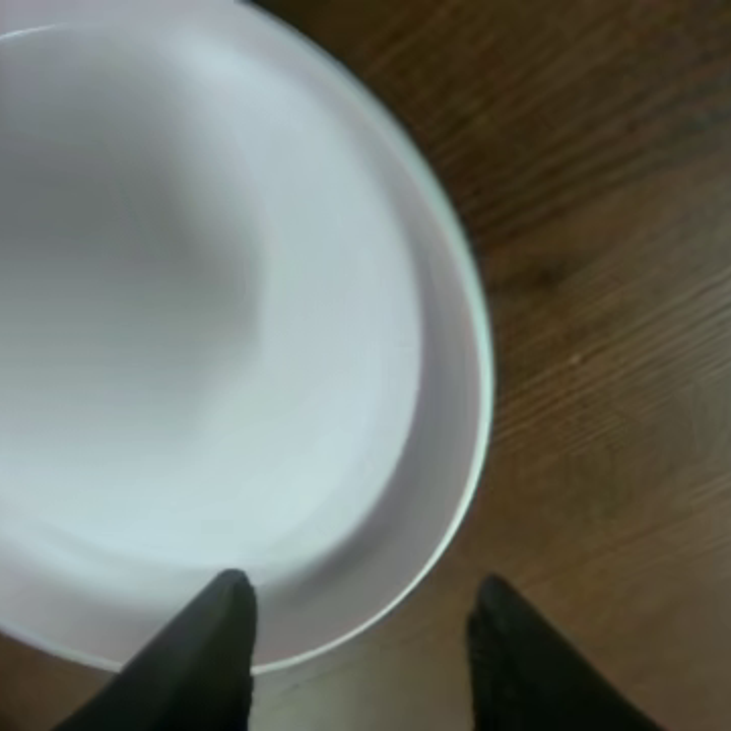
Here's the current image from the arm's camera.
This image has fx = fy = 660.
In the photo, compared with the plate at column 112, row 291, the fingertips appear lower.
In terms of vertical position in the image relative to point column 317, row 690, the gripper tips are further up.
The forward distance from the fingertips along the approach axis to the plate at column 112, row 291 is 4.3 in.
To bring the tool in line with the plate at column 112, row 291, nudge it left.
